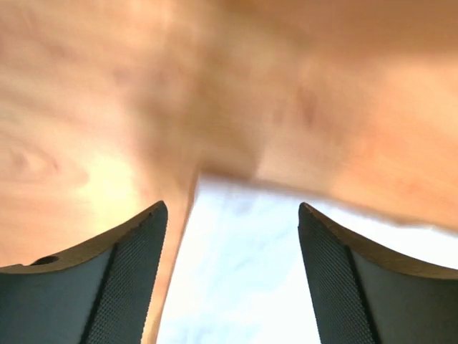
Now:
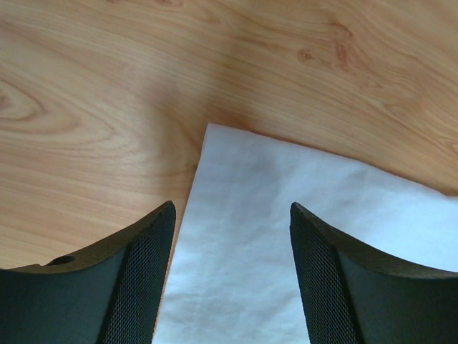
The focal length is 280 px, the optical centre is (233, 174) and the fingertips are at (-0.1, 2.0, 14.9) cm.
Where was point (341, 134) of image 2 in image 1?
[312, 176]
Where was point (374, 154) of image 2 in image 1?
[340, 190]
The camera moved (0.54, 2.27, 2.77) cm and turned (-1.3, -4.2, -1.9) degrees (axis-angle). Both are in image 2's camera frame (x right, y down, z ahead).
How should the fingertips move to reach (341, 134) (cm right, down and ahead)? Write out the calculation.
Match in image 1: (312, 176)
Lens distortion: small
With the camera's turn undone = (312, 176) rotated by (1.3, 4.2, 1.9) degrees = (335, 173)
Parallax in y = 173 - 134 = 39 px
Pixels from centre = 173 - 174 = -1 px
Depth = (focal length × move down - pixels from centre × move ahead) / parallax = (280 × 2.27 - (-1) × 2.77) / 39 = (635.6 - (-2.77)) / 39 = 638.37 / 39 = 16.4 cm
Right of the camera = (x - centre x) × depth / focal length = (341 - 233) × 16.4 / 280 = 6.3 cm
Down from the camera = (y - centre y) × depth / focal length = (134 - 174) × 16.4 / 280 = -2.3 cm
From the fingertips = (right, down, depth) - fingertips = (6.3, -2.3, 16.4) - (-0.1, 2.0, 14.9) = (6.4, -4.3, 1.5) cm
Between the fingers? no
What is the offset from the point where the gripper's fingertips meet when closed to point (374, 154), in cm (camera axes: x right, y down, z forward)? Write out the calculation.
Match in image 1: (340, 190)
Lens distortion: small
With the camera's turn undone = (340, 190) rotated by (1.3, 4.2, 1.9) degrees = (364, 188)
Parallax in y = 188 - 154 = 34 px
Pixels from centre = 188 - 174 = 14 px
Depth = (focal length × move down - pixels from centre × move ahead) / parallax = (280 × 2.27 - 14 × 2.77) / 34 = (635.6 - 38.78) / 34 = 596.82 / 34 = 17.6 cm
Right of the camera = (x - centre x) × depth / focal length = (374 - 233) × 17.6 / 280 = 8.9 cm
Down from the camera = (y - centre y) × depth / focal length = (154 - 174) × 17.6 / 280 = -1.3 cm
From the fingertips = (right, down, depth) - fingertips = (8.9, -1.3, 17.6) - (-0.1, 2.0, 14.9) = (9.0, -3.3, 2.7) cm
Between the fingers? no
